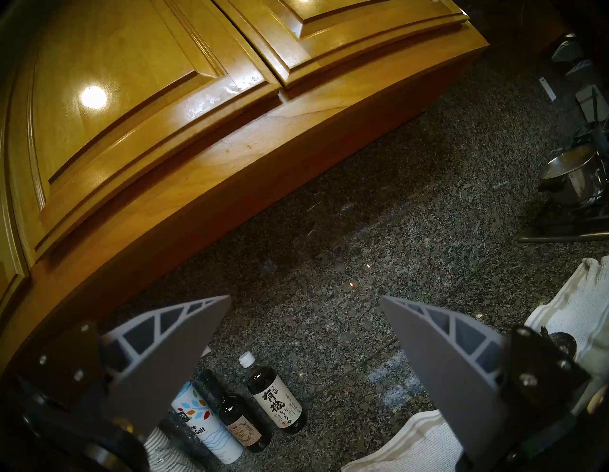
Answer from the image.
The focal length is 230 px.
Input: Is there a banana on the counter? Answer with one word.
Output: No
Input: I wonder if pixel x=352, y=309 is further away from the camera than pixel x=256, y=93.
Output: Yes.
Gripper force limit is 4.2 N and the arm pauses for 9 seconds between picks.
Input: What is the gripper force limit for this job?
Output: The gripper force limit is 4.2 N.
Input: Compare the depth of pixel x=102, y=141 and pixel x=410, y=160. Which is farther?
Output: Pixel x=410, y=160.
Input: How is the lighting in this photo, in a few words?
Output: Dim, with a bright cabinet reflection
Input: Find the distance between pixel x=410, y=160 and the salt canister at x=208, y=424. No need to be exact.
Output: Roughly 0.82 m.
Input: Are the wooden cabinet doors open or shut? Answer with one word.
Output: Shut
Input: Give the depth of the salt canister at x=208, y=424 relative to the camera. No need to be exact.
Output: Roughly 0.45 m.
